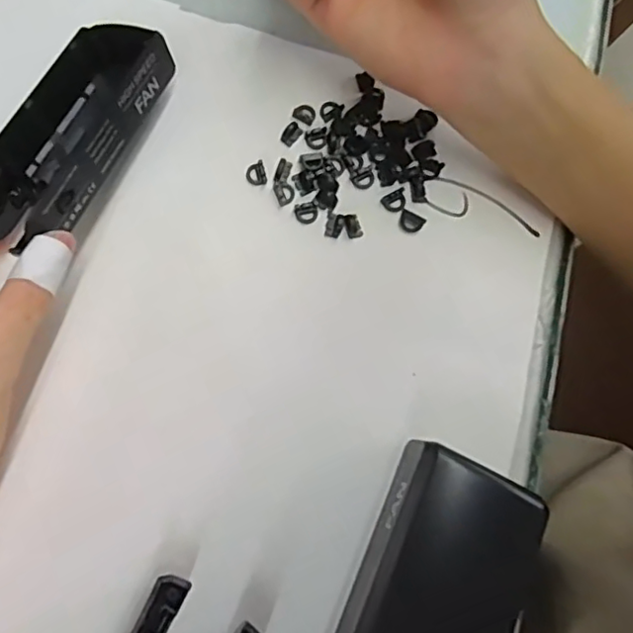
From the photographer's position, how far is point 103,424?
0.747ft

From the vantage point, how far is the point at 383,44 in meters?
0.223

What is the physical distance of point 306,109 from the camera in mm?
262

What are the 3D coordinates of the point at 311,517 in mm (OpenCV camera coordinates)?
(-5, 73, 240)

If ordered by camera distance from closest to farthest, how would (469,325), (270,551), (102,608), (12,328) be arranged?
(12,328), (102,608), (270,551), (469,325)

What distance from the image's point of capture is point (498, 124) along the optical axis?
0.234 metres

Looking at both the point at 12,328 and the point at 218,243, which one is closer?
the point at 12,328

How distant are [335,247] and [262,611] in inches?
5.47

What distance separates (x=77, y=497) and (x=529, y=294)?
202 millimetres

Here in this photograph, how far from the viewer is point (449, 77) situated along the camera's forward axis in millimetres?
223

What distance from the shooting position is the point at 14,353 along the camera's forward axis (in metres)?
0.182

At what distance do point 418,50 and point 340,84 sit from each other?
0.187 ft

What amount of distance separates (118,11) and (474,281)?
0.699ft

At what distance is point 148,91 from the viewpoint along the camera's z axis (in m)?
0.224

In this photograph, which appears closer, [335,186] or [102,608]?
[102,608]

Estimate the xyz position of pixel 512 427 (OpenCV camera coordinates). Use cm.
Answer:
(7.2, 3.9, 25.5)

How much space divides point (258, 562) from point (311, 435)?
4.9 cm

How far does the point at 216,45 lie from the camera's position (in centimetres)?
26.3

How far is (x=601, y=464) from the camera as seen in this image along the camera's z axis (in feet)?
1.333

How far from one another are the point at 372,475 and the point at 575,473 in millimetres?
208

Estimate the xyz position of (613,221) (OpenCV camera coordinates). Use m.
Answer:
(0.117, -0.042, 0.262)

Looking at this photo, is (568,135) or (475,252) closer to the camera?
(568,135)

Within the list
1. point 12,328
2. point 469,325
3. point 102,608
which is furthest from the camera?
point 469,325
